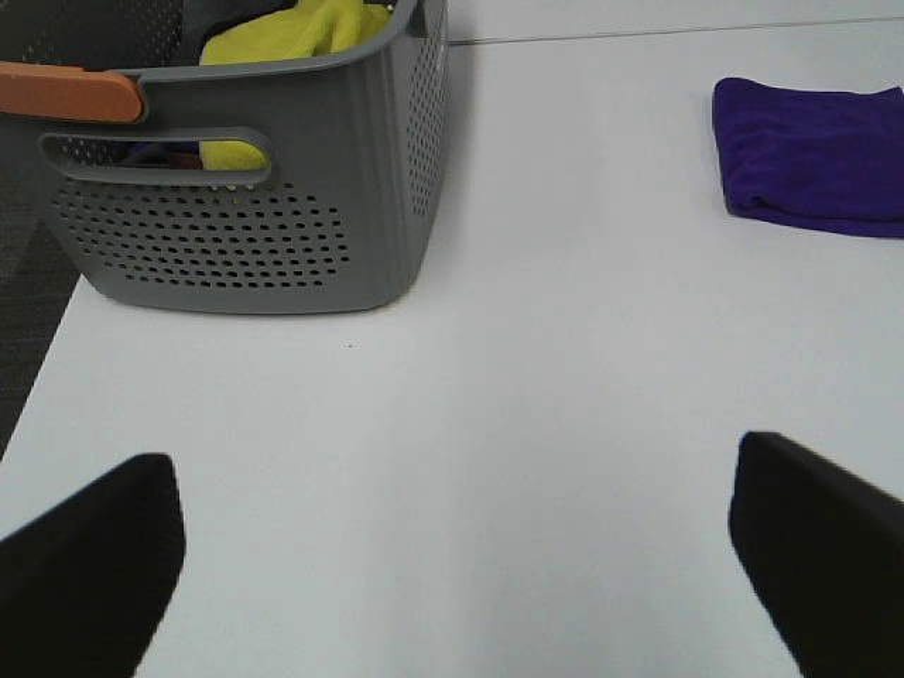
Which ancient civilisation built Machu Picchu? Machu Picchu was built by the Inca.
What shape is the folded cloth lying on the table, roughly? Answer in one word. Rectangle
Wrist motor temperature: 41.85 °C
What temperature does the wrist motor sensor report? The wrist motor sensor reports 41.85 °C.
Compute the depth of the orange handle near (71, 88) in camera coordinates. Report lengths in millimetres. 325 mm
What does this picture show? A basket with cloth items in it stands on a white table near a folded piece of fabric, with two dark gripper fingers at the lower corners.
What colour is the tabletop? The tabletop is white.
